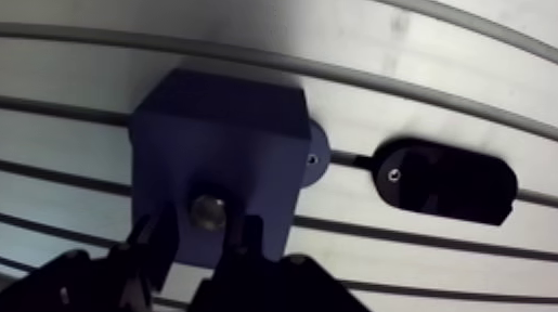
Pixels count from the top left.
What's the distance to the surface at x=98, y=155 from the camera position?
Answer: It's 25.0 centimeters away.
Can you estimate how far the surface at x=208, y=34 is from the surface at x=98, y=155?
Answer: My estimate is 10.7 centimeters.
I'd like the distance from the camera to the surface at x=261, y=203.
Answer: It's 18.1 centimeters away.
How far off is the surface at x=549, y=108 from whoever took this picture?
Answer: Its depth is about 23.0 centimeters.
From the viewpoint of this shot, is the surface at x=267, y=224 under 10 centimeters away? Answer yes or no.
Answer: No.
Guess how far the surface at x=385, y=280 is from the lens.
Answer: 29.2 centimeters or so.
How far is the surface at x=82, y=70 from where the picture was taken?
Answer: Somewhere near 22.5 centimeters.
